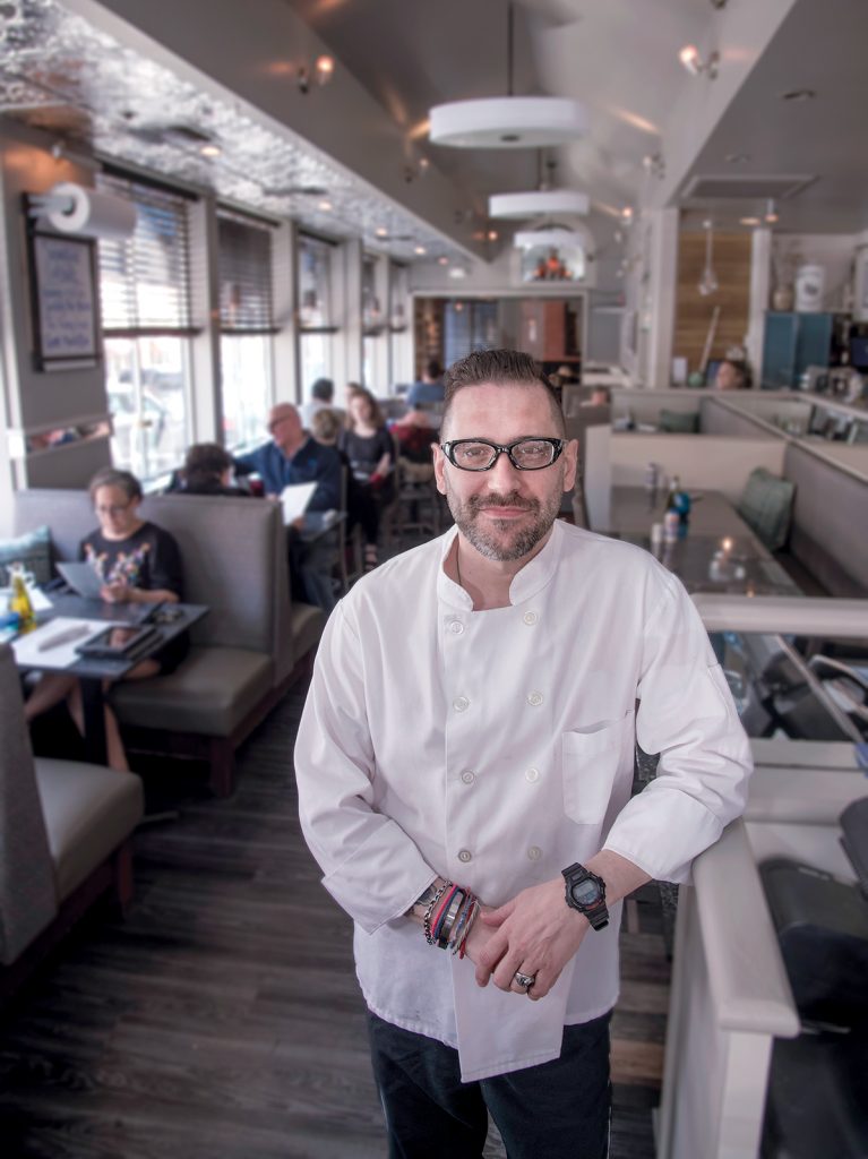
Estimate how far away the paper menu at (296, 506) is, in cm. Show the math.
Endpoints: (290, 485), (290, 525)
Physical size ≈ 21.3 cm
Size in the image = 525 - 485 = 40 px
Focal length ≈ 960 px
Distance from the camera = focal length · physical size / size in the image = 960 · 21.3 / 40 = 511.2 cm
